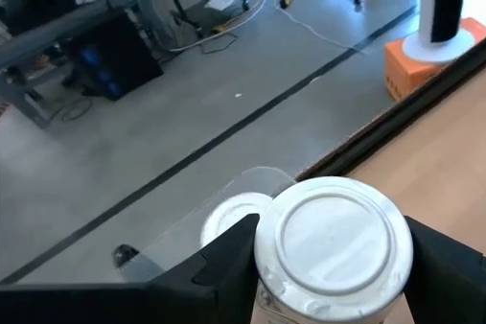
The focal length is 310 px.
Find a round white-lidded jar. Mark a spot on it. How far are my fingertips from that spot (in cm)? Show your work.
Where the fingertips would meet: at (319, 230), depth ≈ 11.0 cm
Round white-lidded jar: at (333, 249), depth ≈ 8.4 cm
Forward = object depth - fingertip depth = 8.4 - 11.0 = -2.6 cm
Right of the fingertips ≈ 0.1 cm
Down from the fingertips ≈ 0.1 cm
Total distance = √(forward² + right² + down²) = √((-2.6)² + 0.1² + 0.1²) = 2.6 cm
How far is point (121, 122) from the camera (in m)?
2.178
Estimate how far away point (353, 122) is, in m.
1.618
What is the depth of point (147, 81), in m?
2.475
